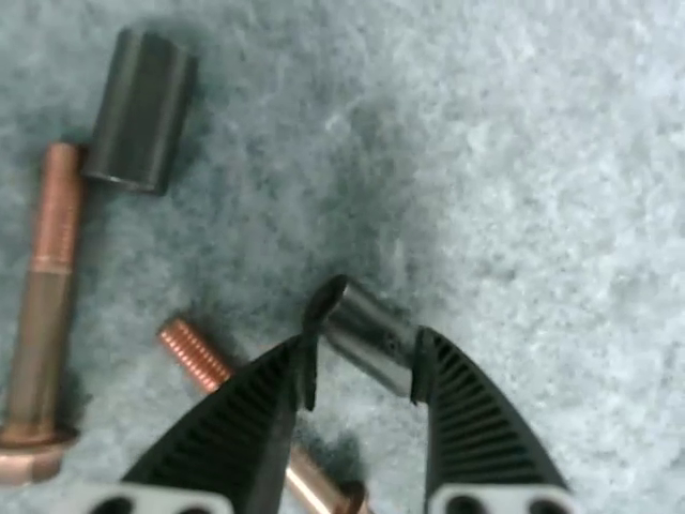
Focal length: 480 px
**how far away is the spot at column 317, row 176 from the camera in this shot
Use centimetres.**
12.6

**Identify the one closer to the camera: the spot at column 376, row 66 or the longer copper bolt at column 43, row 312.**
longer copper bolt at column 43, row 312

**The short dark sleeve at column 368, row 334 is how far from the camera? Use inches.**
4.8

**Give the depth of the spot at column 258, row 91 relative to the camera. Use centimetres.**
12.1

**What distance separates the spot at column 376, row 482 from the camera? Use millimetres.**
136

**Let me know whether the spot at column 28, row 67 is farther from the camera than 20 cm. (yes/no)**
No

